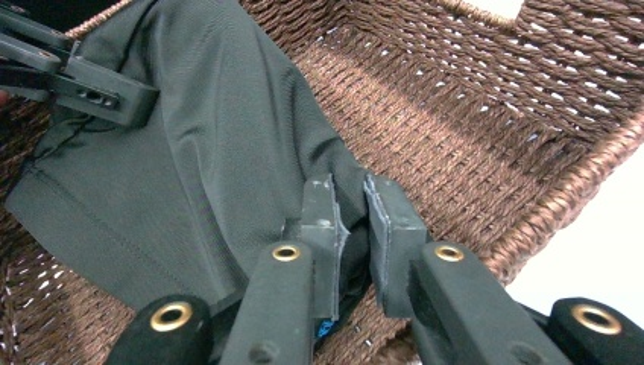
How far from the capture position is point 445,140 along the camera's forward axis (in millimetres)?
241

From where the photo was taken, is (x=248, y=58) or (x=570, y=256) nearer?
(x=248, y=58)

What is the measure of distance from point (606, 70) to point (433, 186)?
0.358 ft

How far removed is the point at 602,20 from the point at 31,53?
0.267 meters

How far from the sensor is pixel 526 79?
213mm

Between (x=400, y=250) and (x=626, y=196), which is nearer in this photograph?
(x=400, y=250)

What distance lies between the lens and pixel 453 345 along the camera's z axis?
0.054m

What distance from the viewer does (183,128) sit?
0.551 feet

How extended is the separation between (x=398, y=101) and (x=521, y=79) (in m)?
0.088

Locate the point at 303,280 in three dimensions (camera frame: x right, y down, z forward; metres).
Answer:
(-0.003, 0.018, 0.061)

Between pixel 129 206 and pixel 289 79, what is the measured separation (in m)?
0.112

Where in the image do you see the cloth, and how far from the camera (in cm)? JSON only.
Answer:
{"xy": [189, 174], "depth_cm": 16.6}

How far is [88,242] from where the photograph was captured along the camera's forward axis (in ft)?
0.605

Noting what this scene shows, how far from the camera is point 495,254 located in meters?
0.087

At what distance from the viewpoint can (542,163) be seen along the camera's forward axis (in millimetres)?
214

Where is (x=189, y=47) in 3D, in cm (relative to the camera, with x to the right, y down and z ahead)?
(-6.8, -6.8, 16.8)

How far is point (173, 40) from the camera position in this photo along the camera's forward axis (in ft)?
0.557
